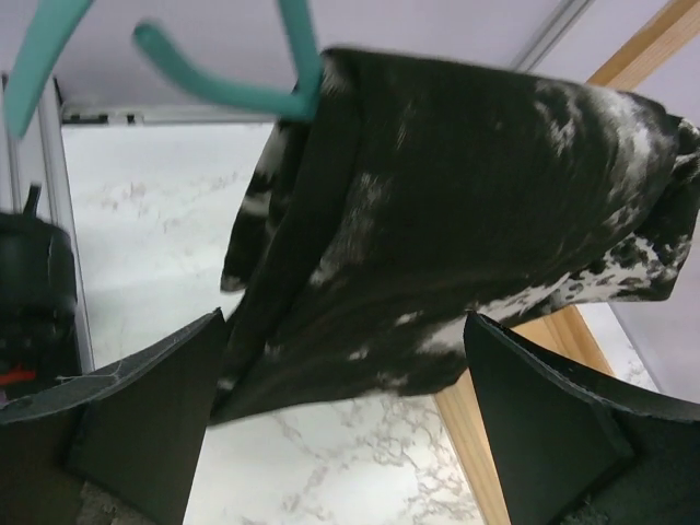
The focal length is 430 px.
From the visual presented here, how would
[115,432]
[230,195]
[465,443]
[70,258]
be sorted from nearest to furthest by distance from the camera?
[115,432] < [70,258] < [465,443] < [230,195]

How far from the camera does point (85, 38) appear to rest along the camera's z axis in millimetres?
475

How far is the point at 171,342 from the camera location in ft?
0.370

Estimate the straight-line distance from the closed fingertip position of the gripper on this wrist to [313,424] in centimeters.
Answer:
31.8

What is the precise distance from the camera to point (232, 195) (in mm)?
518

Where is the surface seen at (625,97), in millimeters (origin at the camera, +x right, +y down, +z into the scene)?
(113, -68, 173)

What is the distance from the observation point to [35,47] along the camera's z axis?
0.076 meters

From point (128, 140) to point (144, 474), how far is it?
50.0 centimetres

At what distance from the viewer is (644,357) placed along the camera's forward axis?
2.165ft

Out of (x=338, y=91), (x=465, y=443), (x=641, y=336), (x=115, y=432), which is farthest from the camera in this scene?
(x=641, y=336)

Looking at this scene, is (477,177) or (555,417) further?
(477,177)

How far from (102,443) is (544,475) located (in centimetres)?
8.7

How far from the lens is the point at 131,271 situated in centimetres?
43.5

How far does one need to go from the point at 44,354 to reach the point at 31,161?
222mm

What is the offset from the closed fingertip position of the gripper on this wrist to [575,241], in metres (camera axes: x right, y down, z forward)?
(0.097, -0.030, 0.028)

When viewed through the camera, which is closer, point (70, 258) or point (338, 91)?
point (338, 91)

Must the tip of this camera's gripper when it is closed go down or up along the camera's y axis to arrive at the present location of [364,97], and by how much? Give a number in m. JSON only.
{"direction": "up", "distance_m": 0.063}

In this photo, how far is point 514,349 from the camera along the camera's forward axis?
0.105 metres

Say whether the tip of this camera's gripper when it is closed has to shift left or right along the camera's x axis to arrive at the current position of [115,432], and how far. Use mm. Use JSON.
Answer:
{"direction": "left", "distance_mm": 42}

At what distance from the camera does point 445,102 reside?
0.121m

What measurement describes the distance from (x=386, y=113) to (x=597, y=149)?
9.1 centimetres

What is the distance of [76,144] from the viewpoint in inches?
18.70

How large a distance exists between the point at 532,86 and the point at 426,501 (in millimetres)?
425

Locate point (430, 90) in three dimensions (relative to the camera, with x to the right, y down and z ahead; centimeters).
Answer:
(2.3, -4.8, 11.8)

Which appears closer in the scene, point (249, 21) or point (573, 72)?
point (249, 21)

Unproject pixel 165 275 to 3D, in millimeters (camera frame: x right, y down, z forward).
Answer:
(-191, 12, 446)

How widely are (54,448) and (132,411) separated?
23 mm
